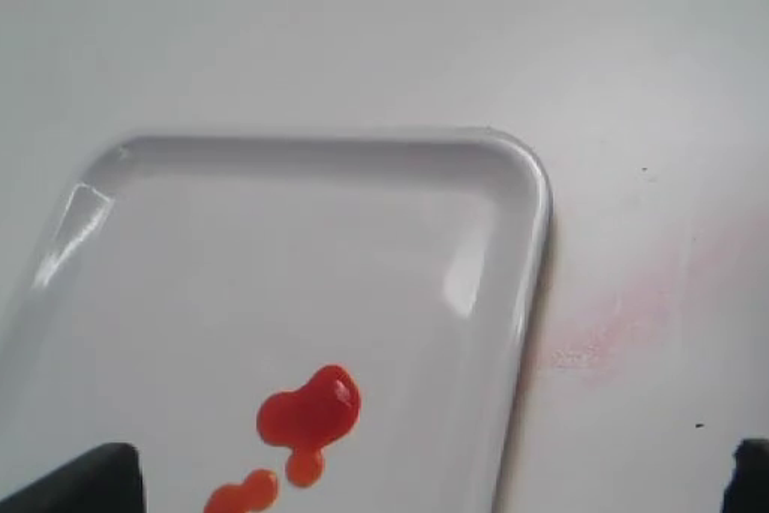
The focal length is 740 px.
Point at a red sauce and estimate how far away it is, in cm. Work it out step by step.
Location: (306, 419)
Edges: (281, 446), (359, 395)
Size in the image = sqrt((359 - 281)^2 + (446 - 395)^2) = 93 px
Actual size: about 2.9 cm
Depth = focal length * actual size / size in the image = 740 * 2.9 / 93 = 23.1 cm
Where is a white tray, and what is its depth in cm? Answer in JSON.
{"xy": [210, 269], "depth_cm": 26.5}
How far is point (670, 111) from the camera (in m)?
0.234
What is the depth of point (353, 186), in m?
0.259
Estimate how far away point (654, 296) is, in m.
0.212
